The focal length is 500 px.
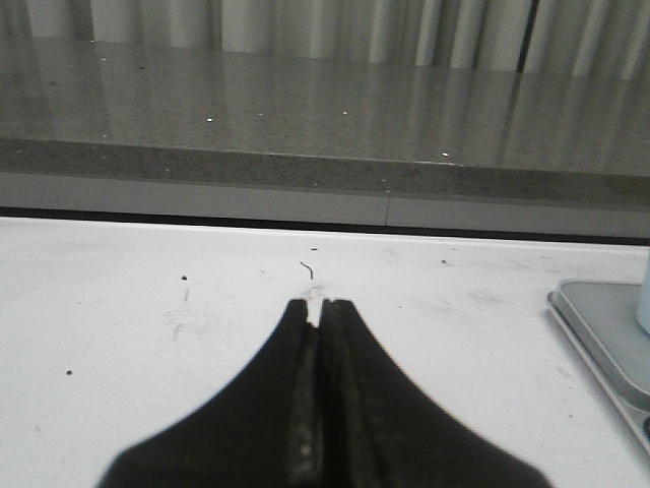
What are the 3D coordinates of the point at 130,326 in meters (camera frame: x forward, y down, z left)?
(0.423, 0.089, 0.165)

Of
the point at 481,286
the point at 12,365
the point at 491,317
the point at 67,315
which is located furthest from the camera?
the point at 481,286

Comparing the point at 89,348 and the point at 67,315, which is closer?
the point at 89,348

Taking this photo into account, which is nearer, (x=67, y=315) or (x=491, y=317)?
(x=67, y=315)

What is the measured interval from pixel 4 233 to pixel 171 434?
580mm

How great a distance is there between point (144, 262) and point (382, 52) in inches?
31.74

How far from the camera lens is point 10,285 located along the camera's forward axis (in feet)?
1.515

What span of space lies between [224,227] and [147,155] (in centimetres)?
11.8

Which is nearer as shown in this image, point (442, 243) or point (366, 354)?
point (366, 354)

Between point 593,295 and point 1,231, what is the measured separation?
0.603 meters

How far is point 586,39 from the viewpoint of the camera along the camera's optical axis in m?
1.118

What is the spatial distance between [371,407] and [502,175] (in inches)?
21.36

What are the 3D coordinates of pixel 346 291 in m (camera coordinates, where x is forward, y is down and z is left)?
(0.495, 0.069, -0.021)

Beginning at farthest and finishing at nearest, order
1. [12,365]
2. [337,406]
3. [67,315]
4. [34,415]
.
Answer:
[67,315] → [12,365] → [34,415] → [337,406]

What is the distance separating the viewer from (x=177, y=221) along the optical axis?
0.599 metres

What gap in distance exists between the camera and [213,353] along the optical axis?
40.2 centimetres

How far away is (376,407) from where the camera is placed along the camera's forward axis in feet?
0.242

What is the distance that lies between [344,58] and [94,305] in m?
0.881

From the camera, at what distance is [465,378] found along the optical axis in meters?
0.398

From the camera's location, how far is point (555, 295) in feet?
1.514

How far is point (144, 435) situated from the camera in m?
0.327

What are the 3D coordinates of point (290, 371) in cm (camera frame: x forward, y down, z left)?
(8.4, 2.5, 0.6)

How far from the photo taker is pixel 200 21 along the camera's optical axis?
1.089 meters
